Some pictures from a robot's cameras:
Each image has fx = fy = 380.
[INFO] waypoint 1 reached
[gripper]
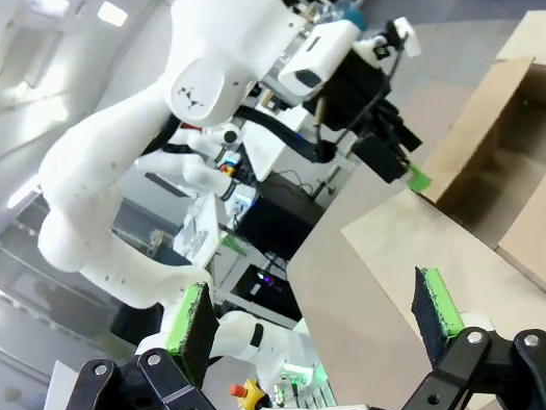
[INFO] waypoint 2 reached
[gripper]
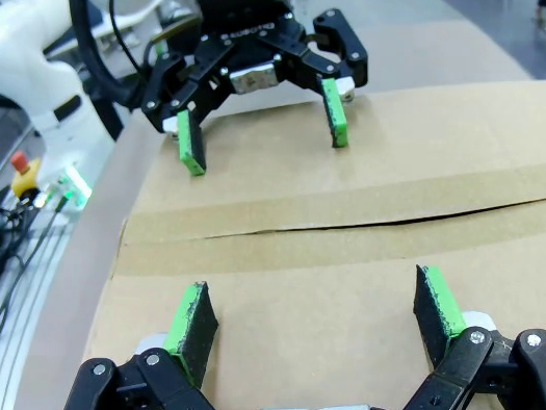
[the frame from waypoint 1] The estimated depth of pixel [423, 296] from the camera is 0.13 m.
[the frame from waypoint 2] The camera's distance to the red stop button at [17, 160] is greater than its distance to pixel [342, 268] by 0.53 m.
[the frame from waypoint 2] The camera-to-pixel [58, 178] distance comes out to 0.59 m.
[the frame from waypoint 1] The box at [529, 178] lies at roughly 0.46 m from the camera.
